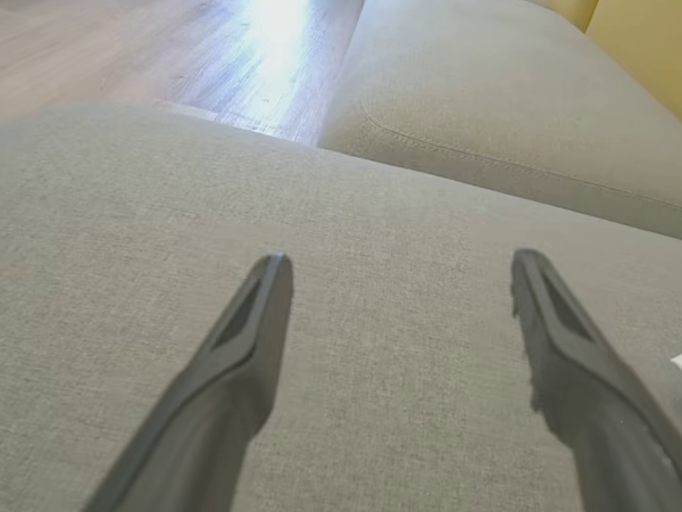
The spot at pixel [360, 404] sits 0.237 m from the camera.
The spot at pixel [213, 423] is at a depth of 0.076 m.
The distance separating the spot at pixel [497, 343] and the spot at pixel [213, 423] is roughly 0.225 m.
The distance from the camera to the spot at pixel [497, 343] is 0.278 m.
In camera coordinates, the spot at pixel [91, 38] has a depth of 1.476 m.
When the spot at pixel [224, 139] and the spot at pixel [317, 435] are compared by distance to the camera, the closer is the spot at pixel [317, 435].
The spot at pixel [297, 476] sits 0.209 m from the camera.
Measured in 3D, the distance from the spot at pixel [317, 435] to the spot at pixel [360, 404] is 0.023 m.
